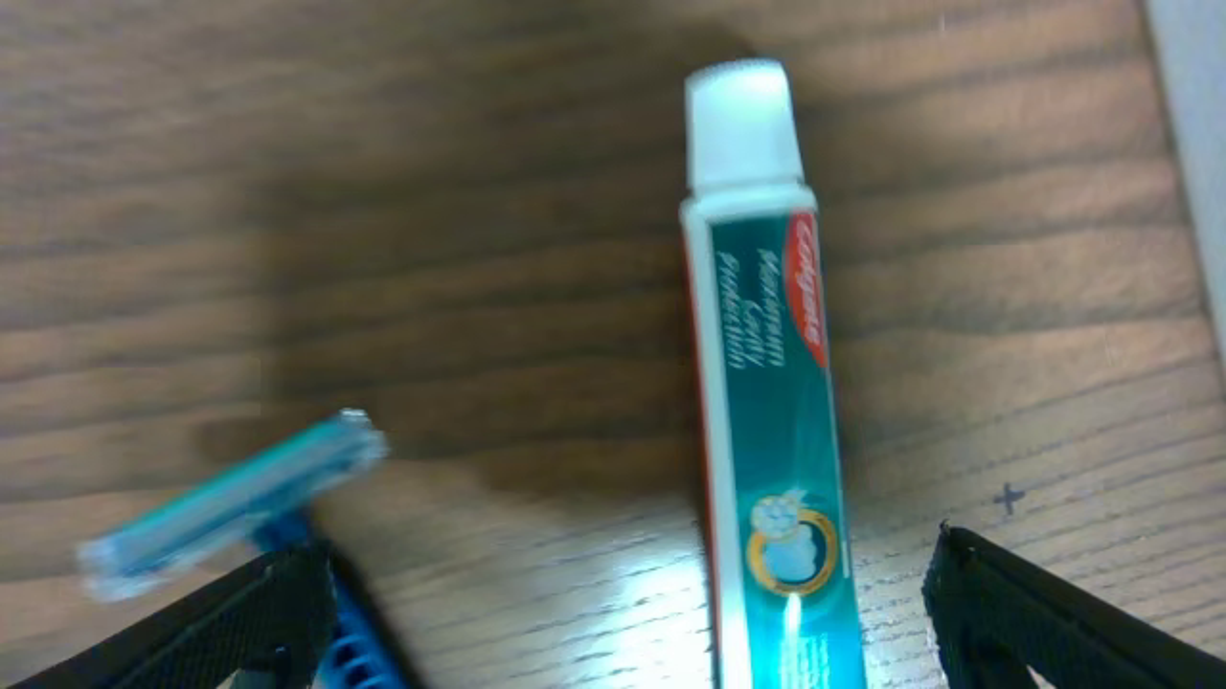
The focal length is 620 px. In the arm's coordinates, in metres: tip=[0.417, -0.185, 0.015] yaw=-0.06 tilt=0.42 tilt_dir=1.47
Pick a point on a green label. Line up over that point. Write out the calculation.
Green label: at (801, 613)
Going straight down, the gripper lands at: (610, 518)
Gap right in the image ≈ 0.032 m
Gap up in the image ≈ -0.010 m
Image right, in the arm's axes = (cos(yaw), sin(yaw)) = (cos(-0.06), sin(-0.06)) = (0.998, -0.060)
Image up, in the arm's axes = (-sin(yaw), cos(yaw)) = (0.060, 0.998)
Move = gap right × image right + gap up × image up = 0.032 × (0.998, -0.060) + (-0.010) × (0.060, 0.998) = (0.031, -0.012) m
Target = tip + move = (0.417, -0.185) + (0.031, -0.012) = (0.448, -0.197) m
Distance to move = √(0.031² + (-0.012)²) = 0.033 m
Lined up to begin with (within 0.02 m)? 0.033 ≥ 0.02, so no
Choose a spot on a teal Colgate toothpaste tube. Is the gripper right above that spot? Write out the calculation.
Teal Colgate toothpaste tube: at (780, 557)
Going straight down, the gripper lands at: (610, 518)
Gap right in the image ≈ 0.027 m
Gap up in the image ≈ 0.000 m
Image right, in the arm's axes = (cos(yaw), sin(yaw)) = (cos(-0.06), sin(-0.06)) = (0.998, -0.060)
Image up, in the arm's axes = (-sin(yaw), cos(yaw)) = (0.060, 0.998)
Move = gap right × image right + gap up × image up = 0.027 × (0.998, -0.060) + 0.000 × (0.060, 0.998) = (0.027, -0.002) m
Target = tip + move = (0.417, -0.185) + (0.027, -0.002) = (0.444, -0.187) m
Distance to move = √(0.027² + (-0.002)²) = 0.027 m
Lined up (within 0.02 m)? 0.027 ≥ 0.02, so no
